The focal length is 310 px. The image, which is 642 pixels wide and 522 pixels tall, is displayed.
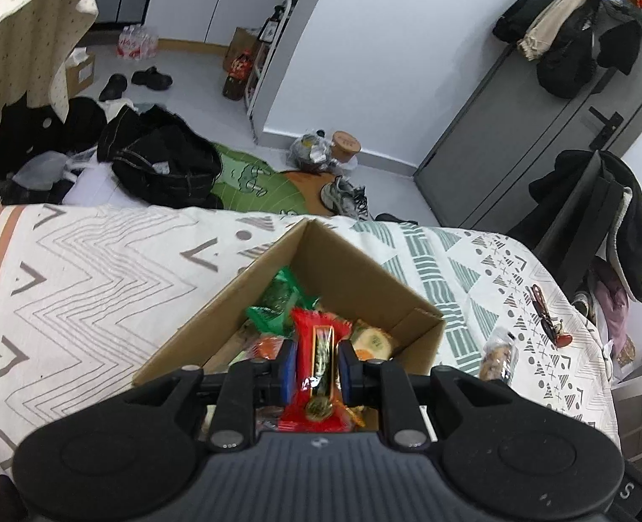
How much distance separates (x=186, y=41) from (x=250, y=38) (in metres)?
0.717

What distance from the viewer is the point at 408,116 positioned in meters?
1.344

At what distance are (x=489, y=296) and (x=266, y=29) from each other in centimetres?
140.6

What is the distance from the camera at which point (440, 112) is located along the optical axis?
1.356 metres

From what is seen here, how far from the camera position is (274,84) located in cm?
112.4

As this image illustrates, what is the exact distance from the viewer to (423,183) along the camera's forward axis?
5.379ft

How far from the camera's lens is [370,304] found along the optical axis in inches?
11.16

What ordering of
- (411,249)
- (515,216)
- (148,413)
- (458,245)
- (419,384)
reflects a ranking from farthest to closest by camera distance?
1. (515,216)
2. (458,245)
3. (411,249)
4. (419,384)
5. (148,413)

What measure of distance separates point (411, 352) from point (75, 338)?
0.988 feet

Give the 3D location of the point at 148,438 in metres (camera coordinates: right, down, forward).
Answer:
(-0.037, 0.038, 0.052)

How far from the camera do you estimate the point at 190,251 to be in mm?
305

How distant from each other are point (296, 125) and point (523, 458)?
54.23 inches

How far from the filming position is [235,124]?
130.5 centimetres

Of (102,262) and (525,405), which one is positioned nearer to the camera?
(525,405)

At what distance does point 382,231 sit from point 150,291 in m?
0.321

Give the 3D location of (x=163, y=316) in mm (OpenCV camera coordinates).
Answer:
(-143, 49, 256)

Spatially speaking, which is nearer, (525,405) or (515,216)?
(525,405)

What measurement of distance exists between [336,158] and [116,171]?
34.70 inches

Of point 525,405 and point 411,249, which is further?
point 411,249

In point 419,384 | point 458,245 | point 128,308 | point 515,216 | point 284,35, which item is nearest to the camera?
point 419,384

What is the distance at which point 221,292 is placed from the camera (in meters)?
0.198

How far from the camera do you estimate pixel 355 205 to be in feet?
3.588

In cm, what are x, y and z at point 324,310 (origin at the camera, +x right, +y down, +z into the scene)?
(0.4, 5.0, 31.3)
